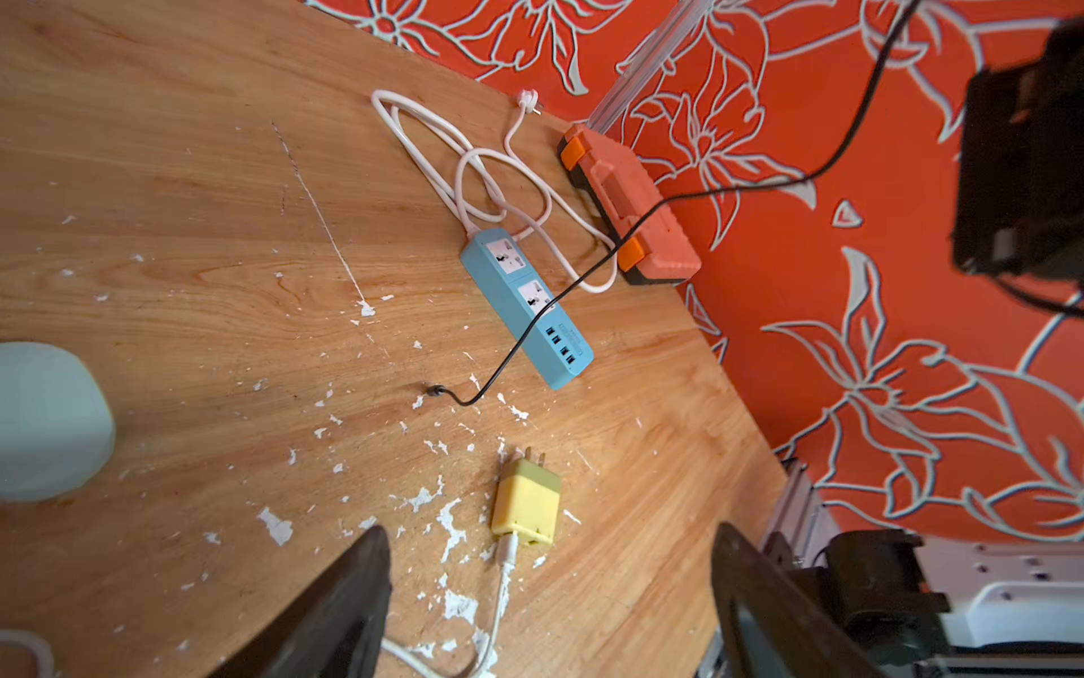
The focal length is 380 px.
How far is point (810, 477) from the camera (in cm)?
65.1
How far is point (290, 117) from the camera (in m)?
0.326
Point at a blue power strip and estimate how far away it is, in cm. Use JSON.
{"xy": [529, 306], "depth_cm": 35.4}
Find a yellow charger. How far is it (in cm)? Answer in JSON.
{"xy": [526, 507], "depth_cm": 25.8}
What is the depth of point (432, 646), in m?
0.210
